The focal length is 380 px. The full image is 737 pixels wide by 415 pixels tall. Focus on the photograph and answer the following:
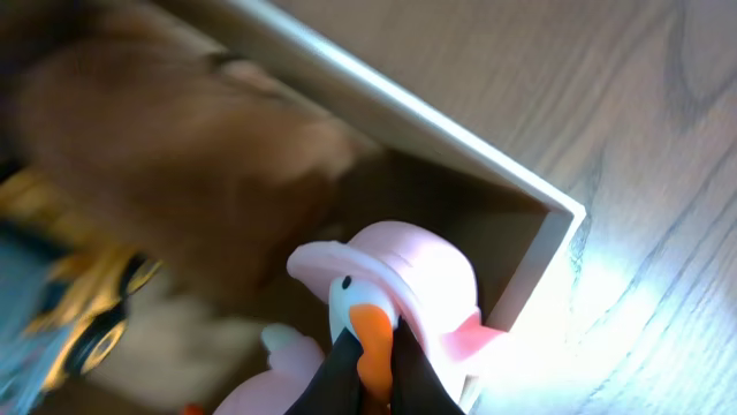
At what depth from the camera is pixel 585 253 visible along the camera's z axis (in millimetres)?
204

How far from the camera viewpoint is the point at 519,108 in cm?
19.5

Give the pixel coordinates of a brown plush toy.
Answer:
(173, 127)

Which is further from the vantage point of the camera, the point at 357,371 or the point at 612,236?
the point at 612,236

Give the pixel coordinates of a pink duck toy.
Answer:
[399, 271]

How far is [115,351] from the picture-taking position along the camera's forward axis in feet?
0.615

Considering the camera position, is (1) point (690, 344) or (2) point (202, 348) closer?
(2) point (202, 348)

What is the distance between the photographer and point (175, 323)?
0.189 meters

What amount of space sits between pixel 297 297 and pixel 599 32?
20.8cm

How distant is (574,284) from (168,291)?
0.215 m

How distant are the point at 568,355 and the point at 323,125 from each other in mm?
184

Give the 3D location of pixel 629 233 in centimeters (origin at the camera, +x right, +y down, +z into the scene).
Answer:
(14.3, 1.4, 20.5)

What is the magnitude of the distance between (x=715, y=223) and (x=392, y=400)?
24.2cm

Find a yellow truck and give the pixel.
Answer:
(86, 312)

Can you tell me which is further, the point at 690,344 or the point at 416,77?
the point at 690,344

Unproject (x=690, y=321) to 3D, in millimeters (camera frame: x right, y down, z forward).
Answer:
(183, 65, 211)

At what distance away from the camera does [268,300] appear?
0.186 metres

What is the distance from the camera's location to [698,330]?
21.2 cm

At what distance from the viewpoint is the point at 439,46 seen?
0.622ft

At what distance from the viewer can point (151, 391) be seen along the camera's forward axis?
0.627 ft
